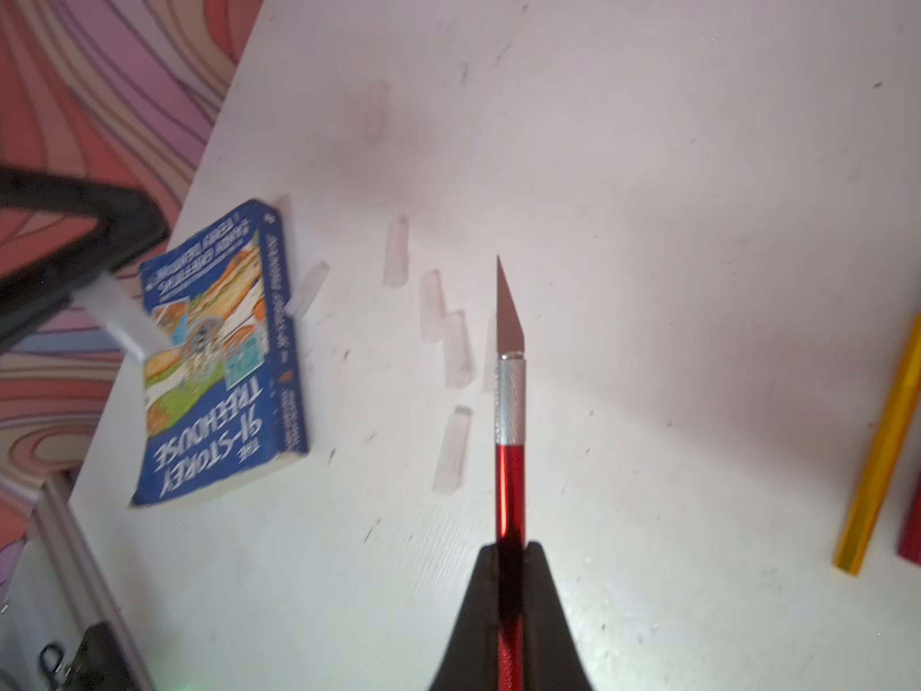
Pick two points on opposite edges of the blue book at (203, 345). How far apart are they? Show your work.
True size ~ 19.7 cm
Edges: (191, 237), (220, 481)
Apparent size = sqrt((220 - 191)**2 + (481 - 237)**2) = 246 px
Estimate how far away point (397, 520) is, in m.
0.23
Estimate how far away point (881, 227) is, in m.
0.16
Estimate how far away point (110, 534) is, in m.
0.37
